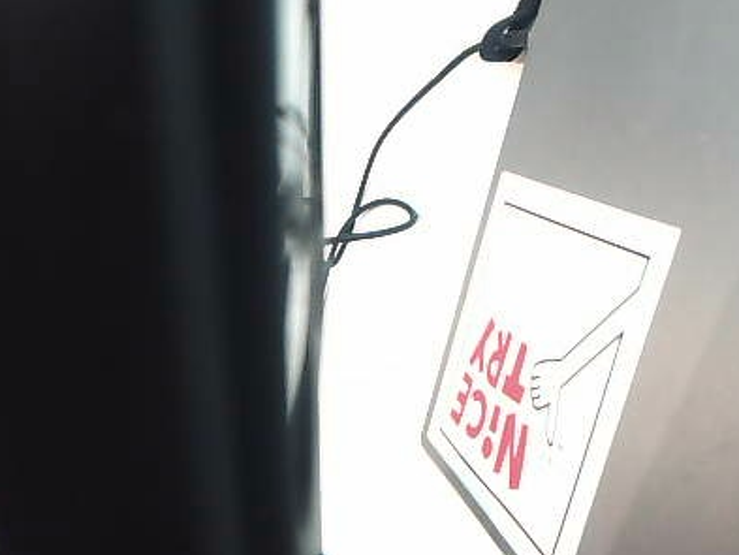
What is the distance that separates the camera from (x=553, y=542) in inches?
8.17

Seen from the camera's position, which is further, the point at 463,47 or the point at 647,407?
the point at 463,47

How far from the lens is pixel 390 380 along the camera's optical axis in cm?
38.4

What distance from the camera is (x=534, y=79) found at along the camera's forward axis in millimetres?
261

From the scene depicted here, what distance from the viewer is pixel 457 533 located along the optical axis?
29.5 cm

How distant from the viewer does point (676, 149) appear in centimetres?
19.2

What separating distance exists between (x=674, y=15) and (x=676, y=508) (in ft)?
0.366

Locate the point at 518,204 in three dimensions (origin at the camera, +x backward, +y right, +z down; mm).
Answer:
(-256, 44, -22)

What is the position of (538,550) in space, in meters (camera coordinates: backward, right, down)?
(-0.213, 0.042, 0.067)

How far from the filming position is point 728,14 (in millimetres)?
184

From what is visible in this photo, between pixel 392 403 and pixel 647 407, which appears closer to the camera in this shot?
pixel 647 407

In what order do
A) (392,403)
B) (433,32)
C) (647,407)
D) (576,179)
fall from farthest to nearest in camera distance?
(433,32)
(392,403)
(576,179)
(647,407)

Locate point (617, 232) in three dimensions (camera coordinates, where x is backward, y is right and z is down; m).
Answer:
(-0.206, 0.059, -0.011)

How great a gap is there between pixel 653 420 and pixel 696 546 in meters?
0.027

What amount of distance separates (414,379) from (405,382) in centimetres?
1.1

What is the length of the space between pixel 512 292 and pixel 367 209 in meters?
0.225

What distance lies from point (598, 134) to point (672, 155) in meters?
0.032

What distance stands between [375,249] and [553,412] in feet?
0.755

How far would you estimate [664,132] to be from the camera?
196mm

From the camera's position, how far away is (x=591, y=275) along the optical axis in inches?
8.36

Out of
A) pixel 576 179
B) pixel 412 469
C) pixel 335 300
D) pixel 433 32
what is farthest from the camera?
pixel 335 300

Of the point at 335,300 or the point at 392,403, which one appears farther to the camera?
the point at 335,300

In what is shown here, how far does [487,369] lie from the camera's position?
254 millimetres
